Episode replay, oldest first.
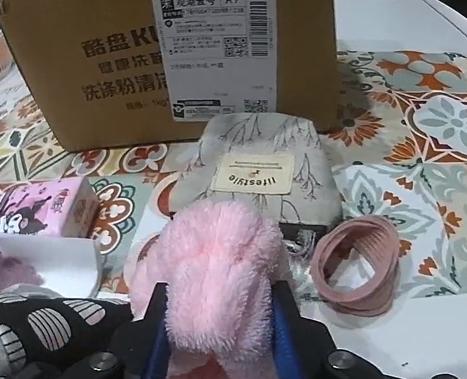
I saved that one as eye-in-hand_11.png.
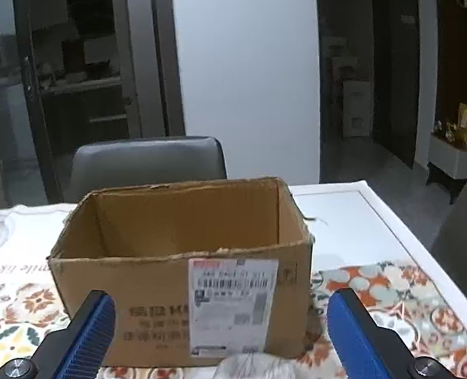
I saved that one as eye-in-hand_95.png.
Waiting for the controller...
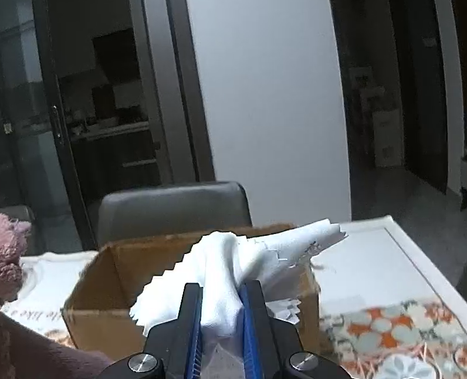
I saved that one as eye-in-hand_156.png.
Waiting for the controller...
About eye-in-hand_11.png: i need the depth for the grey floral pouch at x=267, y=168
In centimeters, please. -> 21.2
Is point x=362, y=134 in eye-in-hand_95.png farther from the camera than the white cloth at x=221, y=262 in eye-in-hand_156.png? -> Yes
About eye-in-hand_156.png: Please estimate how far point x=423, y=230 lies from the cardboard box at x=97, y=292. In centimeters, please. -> 226.1
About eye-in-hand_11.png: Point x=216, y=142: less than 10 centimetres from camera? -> No
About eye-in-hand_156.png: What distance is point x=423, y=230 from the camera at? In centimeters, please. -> 214.3
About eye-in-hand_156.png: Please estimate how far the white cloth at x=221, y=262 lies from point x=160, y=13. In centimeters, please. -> 165.8
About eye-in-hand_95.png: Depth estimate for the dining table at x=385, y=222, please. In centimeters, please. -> 60.3
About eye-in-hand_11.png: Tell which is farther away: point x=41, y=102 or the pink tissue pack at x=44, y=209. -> point x=41, y=102
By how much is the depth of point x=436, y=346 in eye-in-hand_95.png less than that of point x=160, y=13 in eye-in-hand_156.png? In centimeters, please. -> 117.9
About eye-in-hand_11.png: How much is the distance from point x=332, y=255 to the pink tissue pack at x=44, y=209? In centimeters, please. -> 16.9
